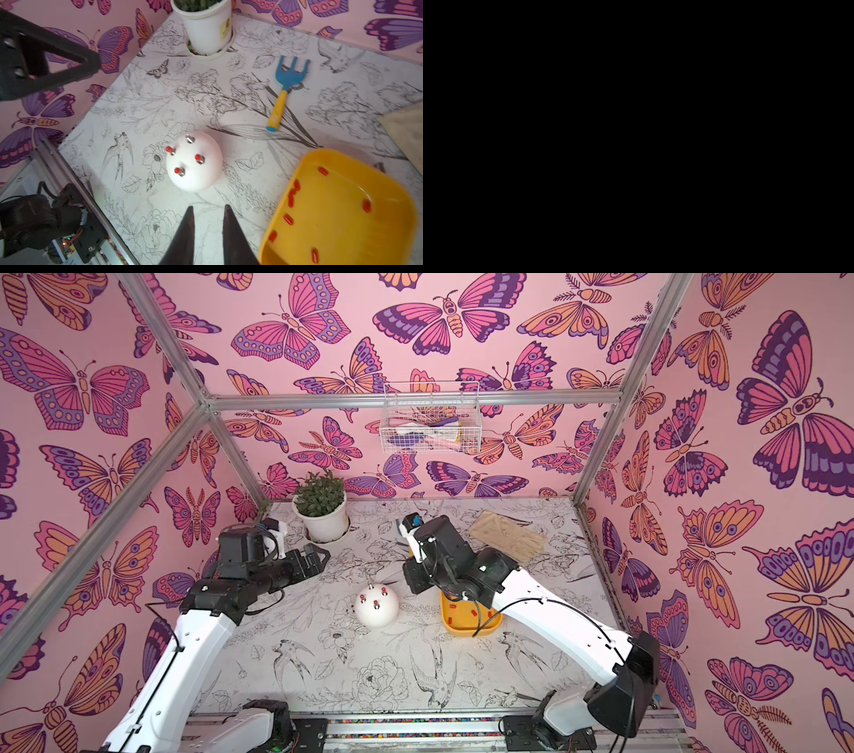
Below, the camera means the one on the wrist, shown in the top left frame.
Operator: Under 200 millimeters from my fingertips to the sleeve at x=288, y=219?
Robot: No
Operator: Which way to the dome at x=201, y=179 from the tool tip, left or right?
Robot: left
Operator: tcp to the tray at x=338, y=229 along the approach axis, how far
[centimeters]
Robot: 11.1
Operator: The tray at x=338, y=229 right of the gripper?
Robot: Yes
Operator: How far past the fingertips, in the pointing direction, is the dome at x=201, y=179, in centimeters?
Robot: 13.7
